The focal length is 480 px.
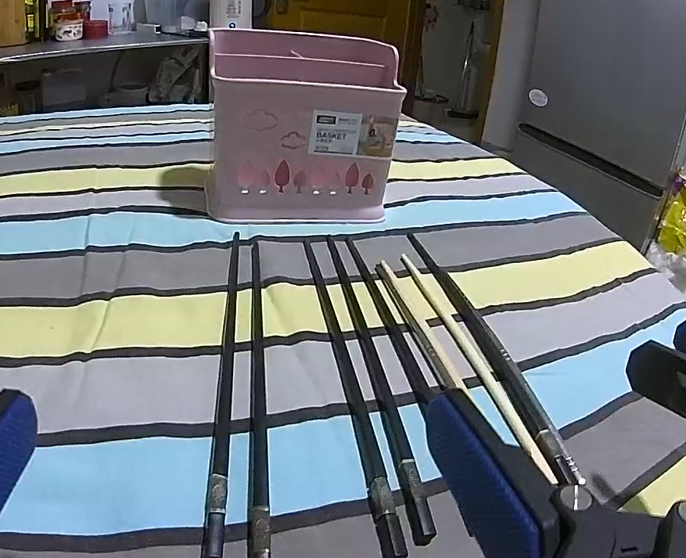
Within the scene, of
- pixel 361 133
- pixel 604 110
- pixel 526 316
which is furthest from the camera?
pixel 604 110

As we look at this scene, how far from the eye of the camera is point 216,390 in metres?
0.218

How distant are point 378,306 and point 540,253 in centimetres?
18.2

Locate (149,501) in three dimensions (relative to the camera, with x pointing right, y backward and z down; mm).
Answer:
(-70, -161, 88)

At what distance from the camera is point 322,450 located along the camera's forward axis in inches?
7.92

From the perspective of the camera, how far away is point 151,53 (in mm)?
1547

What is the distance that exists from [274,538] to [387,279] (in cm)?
19.4

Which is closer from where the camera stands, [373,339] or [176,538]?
[176,538]

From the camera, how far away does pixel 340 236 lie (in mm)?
364

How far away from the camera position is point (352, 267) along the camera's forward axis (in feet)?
1.087

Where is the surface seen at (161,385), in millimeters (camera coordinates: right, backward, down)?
(-84, -212, 51)

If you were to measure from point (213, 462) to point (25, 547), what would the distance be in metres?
0.084

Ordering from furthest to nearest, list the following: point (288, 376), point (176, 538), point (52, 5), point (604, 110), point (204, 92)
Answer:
point (204, 92), point (52, 5), point (604, 110), point (288, 376), point (176, 538)

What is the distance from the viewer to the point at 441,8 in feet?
11.599

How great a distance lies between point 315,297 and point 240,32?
9.39 inches

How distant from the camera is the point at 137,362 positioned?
0.220 meters

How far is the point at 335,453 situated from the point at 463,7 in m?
4.410

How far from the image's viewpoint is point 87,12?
1.347 m

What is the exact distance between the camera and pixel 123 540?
0.475ft

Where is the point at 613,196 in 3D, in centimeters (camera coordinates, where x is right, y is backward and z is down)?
(75.1, -115.0, -20.6)

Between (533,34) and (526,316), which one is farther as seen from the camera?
(533,34)

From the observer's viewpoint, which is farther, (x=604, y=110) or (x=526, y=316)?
(x=604, y=110)

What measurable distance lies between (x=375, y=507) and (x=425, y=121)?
3800mm
